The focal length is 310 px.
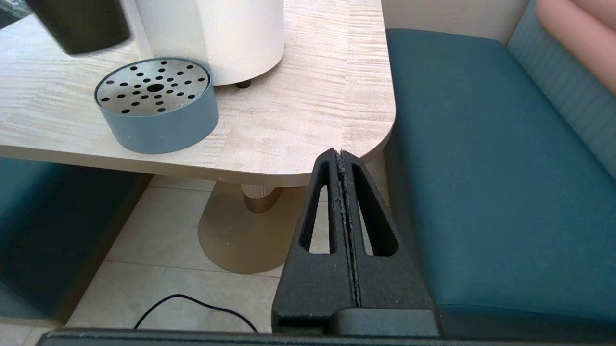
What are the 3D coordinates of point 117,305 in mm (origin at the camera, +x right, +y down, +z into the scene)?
(-577, 396, 918)

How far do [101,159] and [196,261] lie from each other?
76.5 centimetres

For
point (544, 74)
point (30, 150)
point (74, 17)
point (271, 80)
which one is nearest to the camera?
point (74, 17)

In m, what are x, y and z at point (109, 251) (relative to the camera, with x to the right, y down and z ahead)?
(-0.671, 0.261, 1.029)

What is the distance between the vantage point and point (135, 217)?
1.123 metres

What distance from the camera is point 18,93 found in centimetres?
41.8

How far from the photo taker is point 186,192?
1.211 metres

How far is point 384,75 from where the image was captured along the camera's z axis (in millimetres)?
462

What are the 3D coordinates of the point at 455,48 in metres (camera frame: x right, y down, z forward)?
(0.584, -0.500, 1.209)

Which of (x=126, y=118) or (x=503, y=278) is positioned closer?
(x=126, y=118)

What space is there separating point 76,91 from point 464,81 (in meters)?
1.073

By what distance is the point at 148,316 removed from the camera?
35.45 inches

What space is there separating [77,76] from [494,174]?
0.860 meters

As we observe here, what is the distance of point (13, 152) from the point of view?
346 millimetres

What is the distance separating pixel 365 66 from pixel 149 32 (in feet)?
0.987

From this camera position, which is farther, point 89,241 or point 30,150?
point 89,241

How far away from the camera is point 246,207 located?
1165mm

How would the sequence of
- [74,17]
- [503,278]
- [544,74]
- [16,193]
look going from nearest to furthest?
[74,17] → [503,278] → [16,193] → [544,74]

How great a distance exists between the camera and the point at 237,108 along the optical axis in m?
0.392

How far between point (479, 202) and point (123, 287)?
103.8 centimetres

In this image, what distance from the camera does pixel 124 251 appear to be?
3.373 ft

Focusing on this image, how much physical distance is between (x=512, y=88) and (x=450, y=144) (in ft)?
1.391
